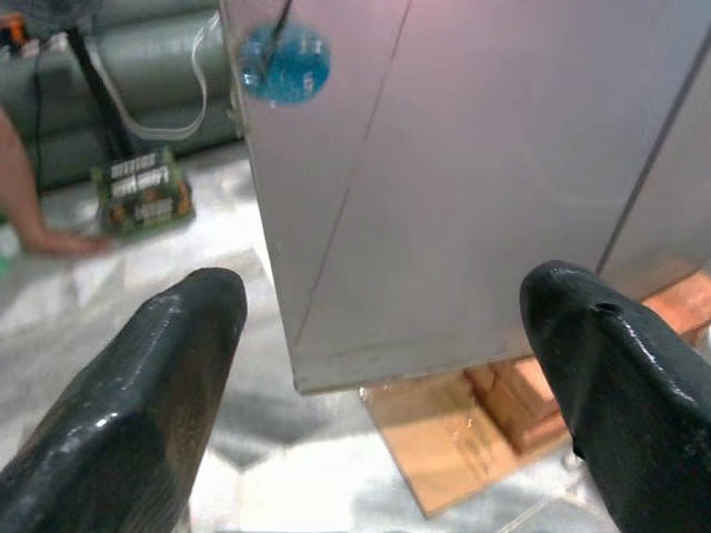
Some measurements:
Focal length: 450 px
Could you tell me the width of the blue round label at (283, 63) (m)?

0.06 metres

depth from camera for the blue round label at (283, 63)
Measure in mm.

321 millimetres

